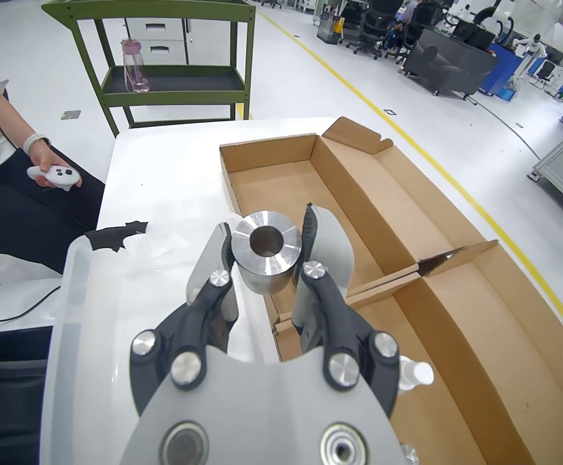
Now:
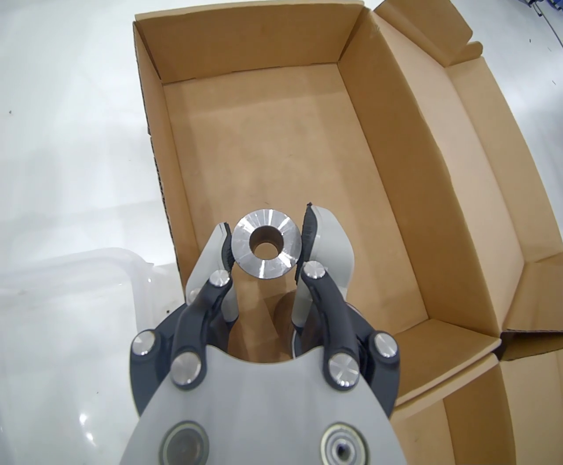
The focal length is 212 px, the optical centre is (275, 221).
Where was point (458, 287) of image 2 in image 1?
[389, 248]
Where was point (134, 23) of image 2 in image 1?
[219, 148]
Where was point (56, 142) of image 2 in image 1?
[170, 199]
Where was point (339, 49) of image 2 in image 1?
[310, 153]
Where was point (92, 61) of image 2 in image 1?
[187, 164]
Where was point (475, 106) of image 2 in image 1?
[395, 171]
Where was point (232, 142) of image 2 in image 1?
[260, 196]
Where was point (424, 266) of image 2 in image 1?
[373, 247]
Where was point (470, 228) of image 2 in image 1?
[382, 216]
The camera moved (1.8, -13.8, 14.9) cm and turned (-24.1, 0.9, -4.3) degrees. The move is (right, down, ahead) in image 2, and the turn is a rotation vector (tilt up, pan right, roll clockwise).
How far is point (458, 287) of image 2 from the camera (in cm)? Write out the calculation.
In image 1: (389, 248)
Lens distortion: too large to triangulate
Estimated depth ≈ 17.0 cm
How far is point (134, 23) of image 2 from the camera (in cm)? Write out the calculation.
In image 1: (219, 148)
Lens distortion: too large to triangulate
Estimated depth ≈ 15.2 cm
